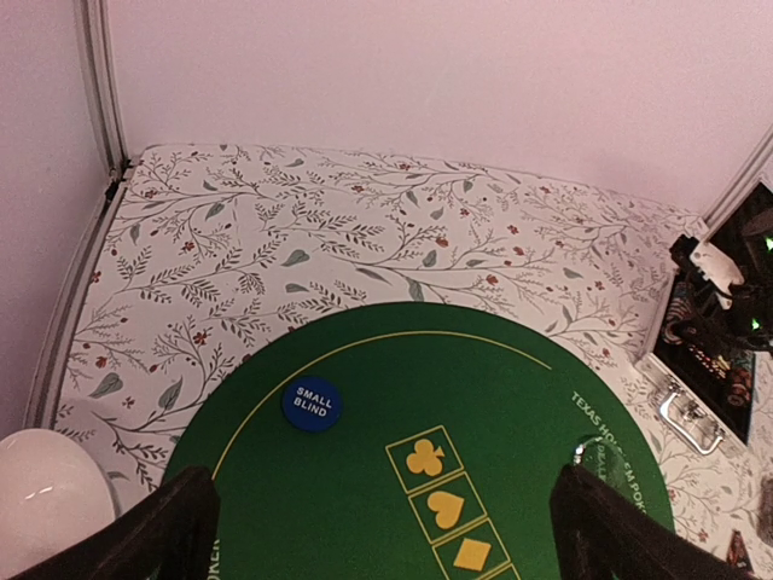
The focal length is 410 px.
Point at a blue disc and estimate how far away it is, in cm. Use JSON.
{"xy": [312, 404], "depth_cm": 32.4}
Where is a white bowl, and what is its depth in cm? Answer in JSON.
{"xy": [54, 489], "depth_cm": 20.6}
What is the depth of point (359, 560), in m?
0.256
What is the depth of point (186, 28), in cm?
37.9
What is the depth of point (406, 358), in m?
0.374
